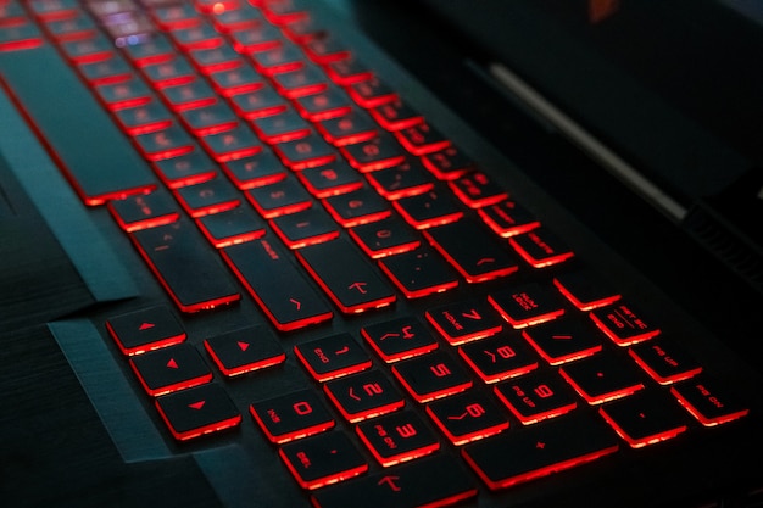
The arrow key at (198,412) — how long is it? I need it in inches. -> Around 0.6 inches long.
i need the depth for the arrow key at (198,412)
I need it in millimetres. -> Close to 348 millimetres.
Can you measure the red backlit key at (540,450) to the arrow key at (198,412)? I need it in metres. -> roughly 0.068 metres
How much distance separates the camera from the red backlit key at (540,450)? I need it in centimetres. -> The depth is 34.4 centimetres.
